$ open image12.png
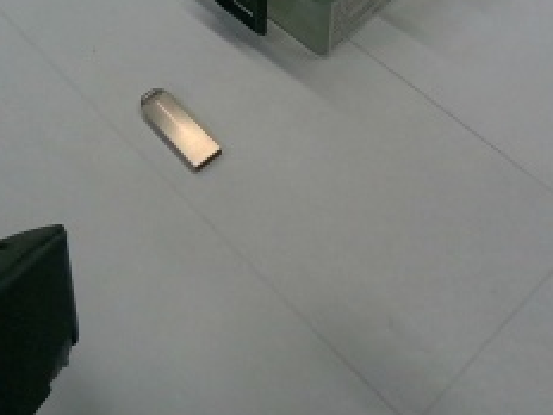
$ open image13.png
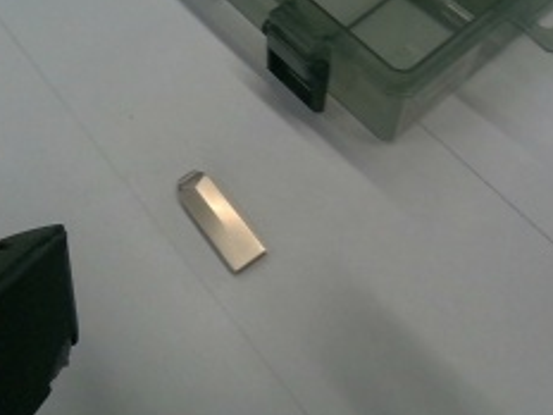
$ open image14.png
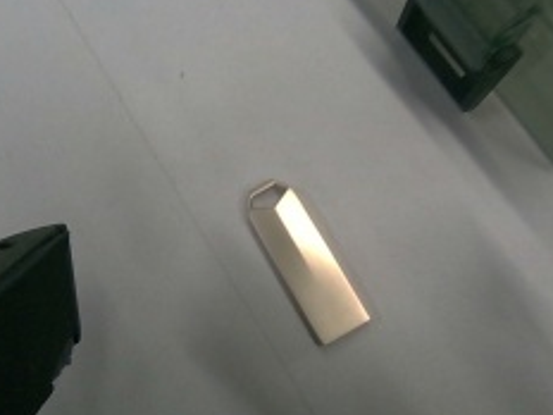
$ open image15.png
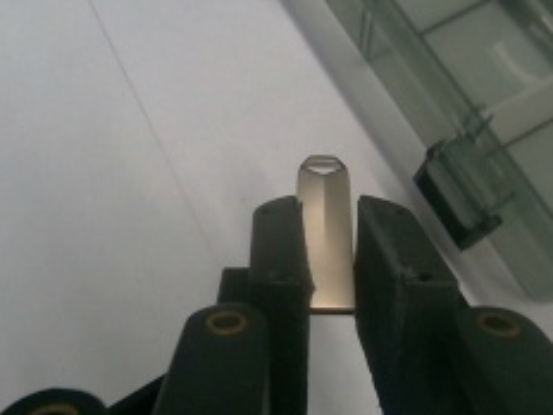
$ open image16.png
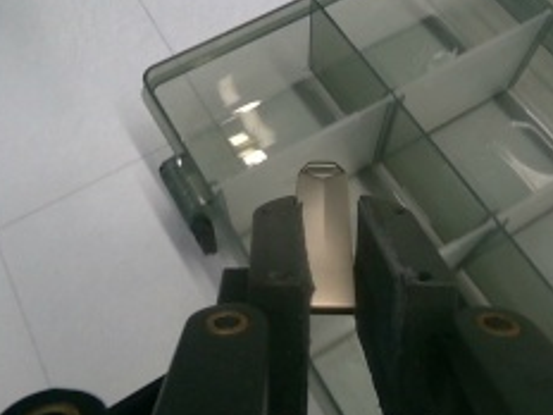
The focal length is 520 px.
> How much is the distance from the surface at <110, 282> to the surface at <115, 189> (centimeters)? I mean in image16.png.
I get 3.6 cm.
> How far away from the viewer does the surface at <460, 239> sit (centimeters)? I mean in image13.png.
The camera is 16.4 cm from the surface at <460, 239>.
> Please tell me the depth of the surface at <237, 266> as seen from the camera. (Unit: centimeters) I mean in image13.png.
Roughly 16.4 cm from the viewpoint.
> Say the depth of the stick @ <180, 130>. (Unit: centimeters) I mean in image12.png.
About 19.4 cm from the camera.
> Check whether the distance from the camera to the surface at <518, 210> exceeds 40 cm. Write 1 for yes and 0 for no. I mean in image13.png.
0
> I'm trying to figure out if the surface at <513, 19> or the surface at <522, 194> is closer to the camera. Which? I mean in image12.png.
The nearer one is the surface at <522, 194>.
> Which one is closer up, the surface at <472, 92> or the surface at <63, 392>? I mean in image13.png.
I'd say the surface at <63, 392>.
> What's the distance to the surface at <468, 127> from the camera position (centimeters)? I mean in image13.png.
The depth is 17.9 cm.
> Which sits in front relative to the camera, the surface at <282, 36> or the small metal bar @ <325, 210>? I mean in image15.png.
The small metal bar @ <325, 210> is closest.
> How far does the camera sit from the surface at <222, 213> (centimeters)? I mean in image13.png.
Depth: 17.3 cm.
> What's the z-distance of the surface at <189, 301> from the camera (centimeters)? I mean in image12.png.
Close to 17.1 cm.
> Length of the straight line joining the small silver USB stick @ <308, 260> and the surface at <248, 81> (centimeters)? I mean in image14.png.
Roughly 4.7 cm.
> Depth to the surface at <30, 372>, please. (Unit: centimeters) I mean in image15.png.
Close to 15.7 cm.
